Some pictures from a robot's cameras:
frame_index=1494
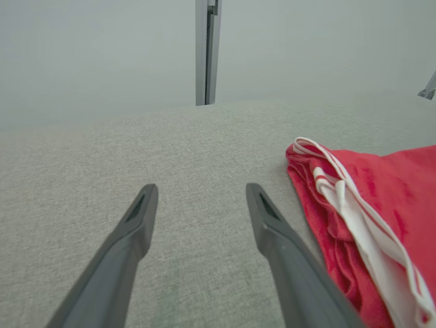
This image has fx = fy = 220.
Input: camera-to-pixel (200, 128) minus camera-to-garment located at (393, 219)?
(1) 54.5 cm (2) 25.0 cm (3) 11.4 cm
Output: 3
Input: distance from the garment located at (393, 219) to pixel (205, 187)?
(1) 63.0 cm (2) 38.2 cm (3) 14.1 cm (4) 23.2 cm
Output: 3
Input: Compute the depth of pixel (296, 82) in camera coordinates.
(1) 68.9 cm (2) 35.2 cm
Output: 1
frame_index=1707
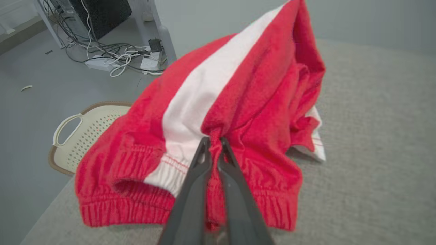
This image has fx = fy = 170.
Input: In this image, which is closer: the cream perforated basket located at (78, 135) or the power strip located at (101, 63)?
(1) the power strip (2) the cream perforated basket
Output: 2
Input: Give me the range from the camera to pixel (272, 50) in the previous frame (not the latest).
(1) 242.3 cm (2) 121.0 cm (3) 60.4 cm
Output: 3
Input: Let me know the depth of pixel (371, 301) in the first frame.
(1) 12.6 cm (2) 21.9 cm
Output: 1
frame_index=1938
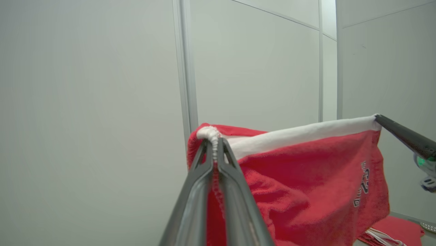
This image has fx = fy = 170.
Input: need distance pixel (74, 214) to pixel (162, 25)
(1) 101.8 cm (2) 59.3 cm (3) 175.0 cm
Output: 2
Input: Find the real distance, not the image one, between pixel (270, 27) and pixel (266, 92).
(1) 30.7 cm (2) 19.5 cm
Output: 1
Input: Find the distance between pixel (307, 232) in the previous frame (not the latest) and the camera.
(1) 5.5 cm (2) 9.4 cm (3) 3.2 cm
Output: 2
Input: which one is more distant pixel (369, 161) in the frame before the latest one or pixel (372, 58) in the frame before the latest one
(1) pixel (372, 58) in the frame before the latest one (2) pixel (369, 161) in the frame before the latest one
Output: 1
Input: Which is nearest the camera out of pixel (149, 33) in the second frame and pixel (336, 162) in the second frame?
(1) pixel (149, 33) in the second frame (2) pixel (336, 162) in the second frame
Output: 2
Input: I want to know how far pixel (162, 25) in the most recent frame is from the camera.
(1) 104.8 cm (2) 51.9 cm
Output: 2
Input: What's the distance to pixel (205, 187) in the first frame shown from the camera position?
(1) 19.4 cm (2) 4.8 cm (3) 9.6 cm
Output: 1
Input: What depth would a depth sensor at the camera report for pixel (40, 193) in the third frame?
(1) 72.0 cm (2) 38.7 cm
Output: 2
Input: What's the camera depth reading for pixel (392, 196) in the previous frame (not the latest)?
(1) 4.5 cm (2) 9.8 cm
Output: 2
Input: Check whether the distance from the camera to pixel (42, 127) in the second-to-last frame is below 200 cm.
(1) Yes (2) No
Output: 1
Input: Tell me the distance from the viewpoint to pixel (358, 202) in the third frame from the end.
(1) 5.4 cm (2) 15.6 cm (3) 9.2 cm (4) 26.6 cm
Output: 2
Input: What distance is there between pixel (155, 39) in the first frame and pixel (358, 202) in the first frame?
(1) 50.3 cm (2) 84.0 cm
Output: 1
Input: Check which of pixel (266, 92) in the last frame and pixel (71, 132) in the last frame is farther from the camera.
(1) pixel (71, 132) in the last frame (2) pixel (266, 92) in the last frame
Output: 2
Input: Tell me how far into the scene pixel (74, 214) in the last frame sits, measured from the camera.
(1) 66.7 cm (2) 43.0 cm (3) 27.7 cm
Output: 2
